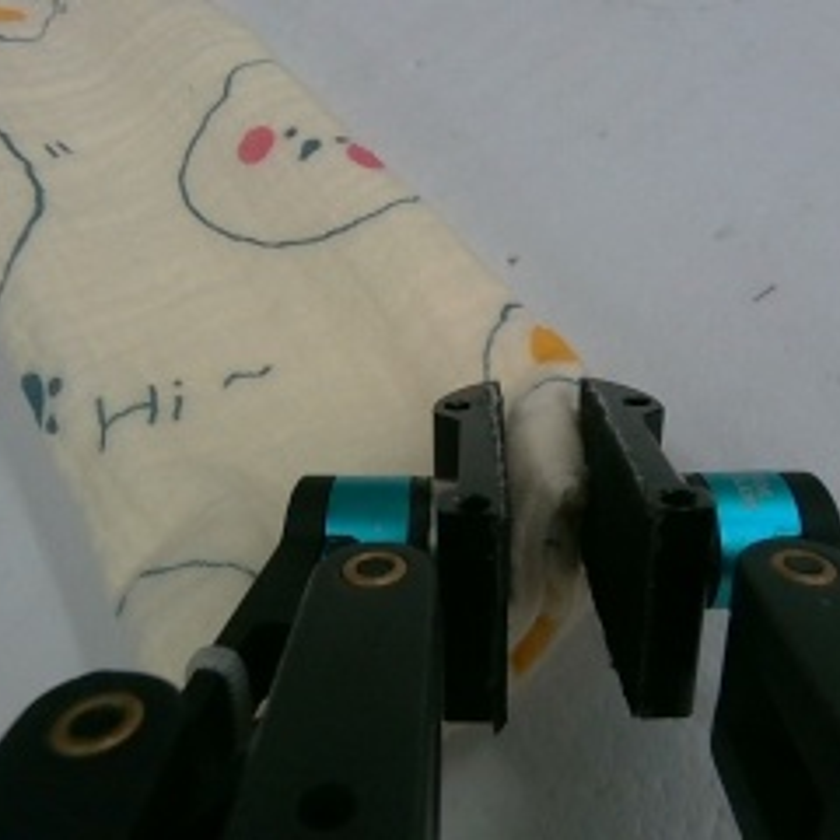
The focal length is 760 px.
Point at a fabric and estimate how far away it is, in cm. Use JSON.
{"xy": [243, 309], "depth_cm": 13.1}
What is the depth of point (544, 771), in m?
0.098
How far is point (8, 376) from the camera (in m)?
0.146
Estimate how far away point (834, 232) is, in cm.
13.1
